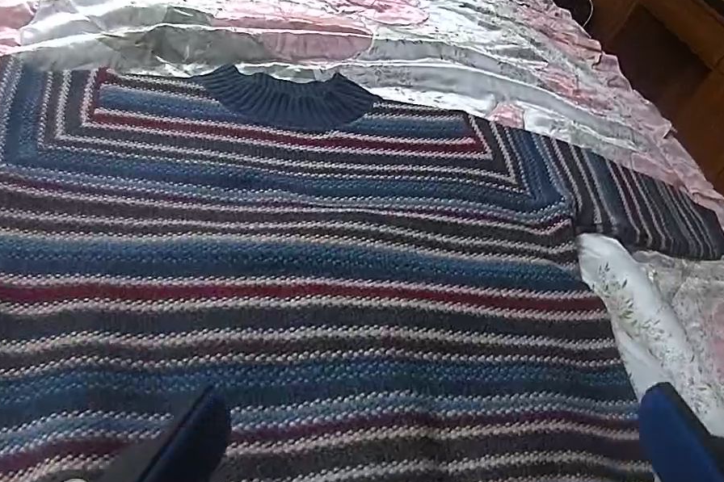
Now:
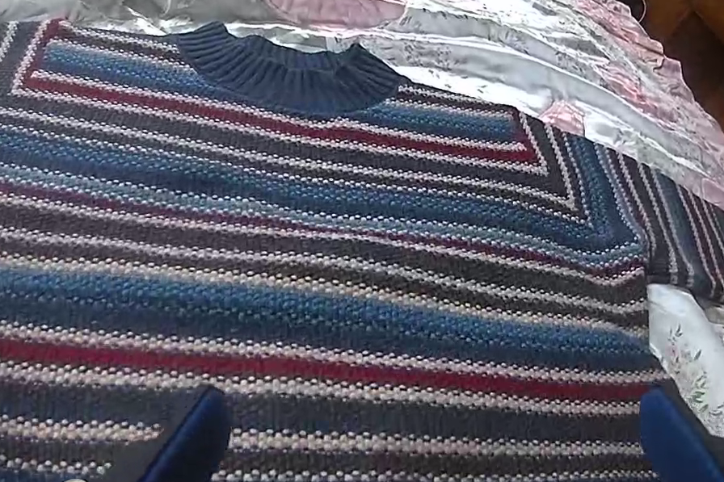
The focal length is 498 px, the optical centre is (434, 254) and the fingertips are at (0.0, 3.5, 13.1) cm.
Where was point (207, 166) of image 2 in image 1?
[244, 170]
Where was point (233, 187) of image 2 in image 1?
[264, 183]
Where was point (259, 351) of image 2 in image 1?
[300, 282]
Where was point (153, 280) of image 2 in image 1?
[222, 243]
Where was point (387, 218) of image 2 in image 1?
[375, 197]
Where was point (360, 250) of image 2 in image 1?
[359, 217]
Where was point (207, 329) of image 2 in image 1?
[263, 270]
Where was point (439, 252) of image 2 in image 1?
[414, 216]
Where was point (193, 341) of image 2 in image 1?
[255, 279]
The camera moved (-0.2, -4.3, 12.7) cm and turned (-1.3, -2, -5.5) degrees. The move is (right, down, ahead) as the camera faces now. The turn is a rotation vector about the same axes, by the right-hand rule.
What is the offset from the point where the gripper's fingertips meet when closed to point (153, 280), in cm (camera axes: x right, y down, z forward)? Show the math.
Same point in image 1: (222, 243)
Lens distortion: too large to triangulate
Depth: about 21.4 cm
Right of the camera: about -13.7 cm
Down from the camera: about 1.3 cm
From the fingertips = (right, down, depth) - fingertips = (-13.7, 1.3, 21.4) - (0.0, 3.5, 13.1) = (-13.7, -2.2, 8.3) cm
Is that point where the fingertips would close? no
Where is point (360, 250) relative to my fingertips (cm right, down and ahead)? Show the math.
Same point in image 1: (359, 217)
Lens distortion: small
With the camera's turn undone = (359, 217) rotated by (1.3, 2, 5.5) degrees = (381, 200)
Shift in y = 200 - 250 = -50 px
Pixels from centre = 200 - 254 = -54 px
Depth = (focal length * move down - pixels from centre * move ahead) / shift = (498 * (-4.3) - (-54) * 12.7) / (-50) = (-2141.4 - (-685.8)) / (-50) = -1455.6 / (-50) = 29.1 cm
Right of the camera = (x - centre x) * depth / focal length = (360 - 434) * 29.1 / 498 = -4.3 cm
Down from the camera = (y - centre y) * depth / focal length = (250 - 254) * 29.1 / 498 = -0.2 cm
From the fingertips = (right, down, depth) - fingertips = (-4.3, -0.2, 29.1) - (0.0, 3.5, 13.1) = (-4.3, -3.7, 16.0) cm
Is that point where the fingertips would close? no
